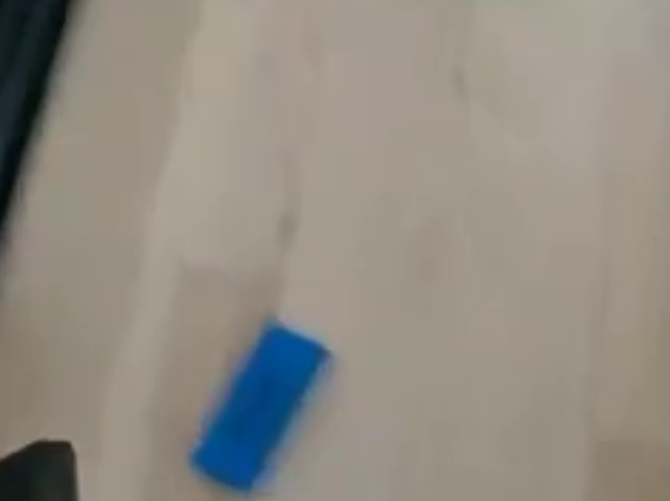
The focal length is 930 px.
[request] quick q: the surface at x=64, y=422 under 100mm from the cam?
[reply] No
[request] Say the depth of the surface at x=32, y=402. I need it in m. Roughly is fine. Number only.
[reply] 0.27
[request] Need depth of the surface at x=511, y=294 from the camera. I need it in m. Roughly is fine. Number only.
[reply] 0.28
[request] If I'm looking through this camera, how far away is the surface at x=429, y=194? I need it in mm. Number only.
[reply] 295
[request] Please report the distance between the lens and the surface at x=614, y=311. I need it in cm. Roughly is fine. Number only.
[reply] 27
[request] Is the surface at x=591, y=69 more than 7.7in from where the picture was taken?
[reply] Yes
